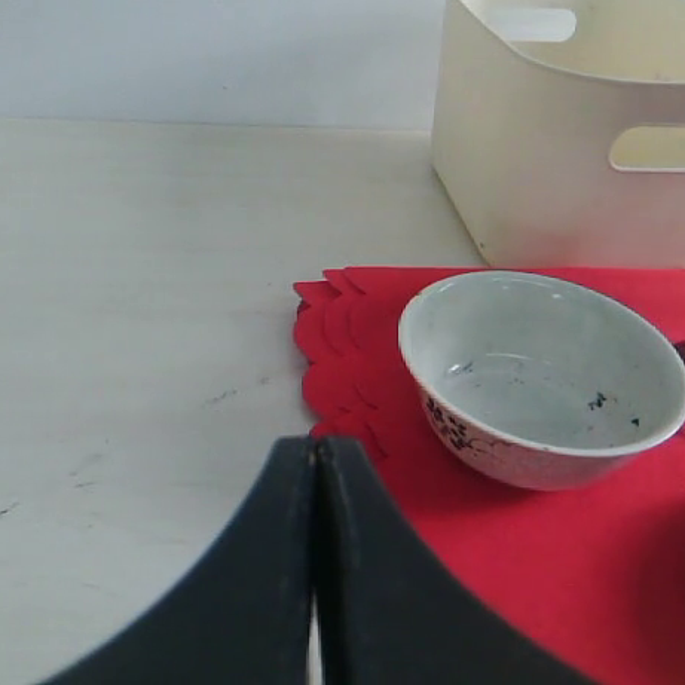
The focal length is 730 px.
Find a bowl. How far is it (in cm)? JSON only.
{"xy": [541, 375], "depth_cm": 37.2}
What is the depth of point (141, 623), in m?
0.067
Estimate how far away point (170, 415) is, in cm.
36.6
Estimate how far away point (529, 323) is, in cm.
37.2
